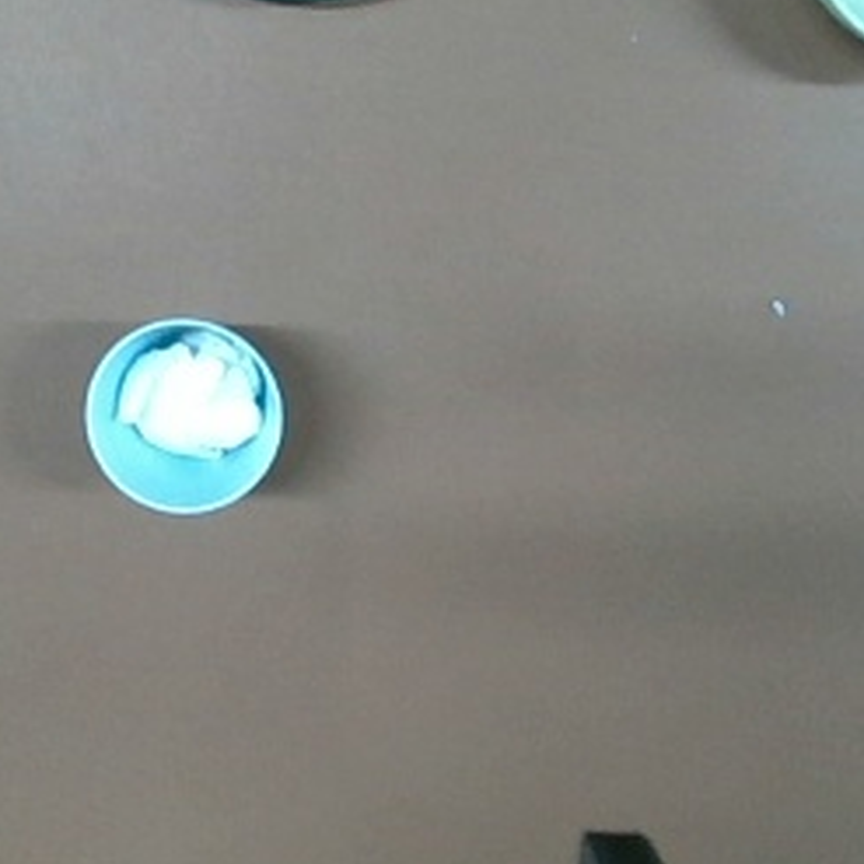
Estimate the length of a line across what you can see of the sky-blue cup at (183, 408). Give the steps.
True span ~ 8.1 cm
Endpoints: (183, 320), (183, 512)
Span in pixels = 512 - 320 = 192 px
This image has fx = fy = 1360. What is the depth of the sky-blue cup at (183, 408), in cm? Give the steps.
Depth = focal length * true span / span in pixels = 1360 * 8.1 / 192 = 57.4 cm
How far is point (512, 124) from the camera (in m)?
0.587
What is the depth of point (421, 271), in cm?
59.9
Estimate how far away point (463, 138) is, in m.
0.589
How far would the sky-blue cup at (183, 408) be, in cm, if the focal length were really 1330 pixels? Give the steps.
Depth = focal length * true span / span in pixels = 1330 * 8.1 / 192 = 56.1 cm
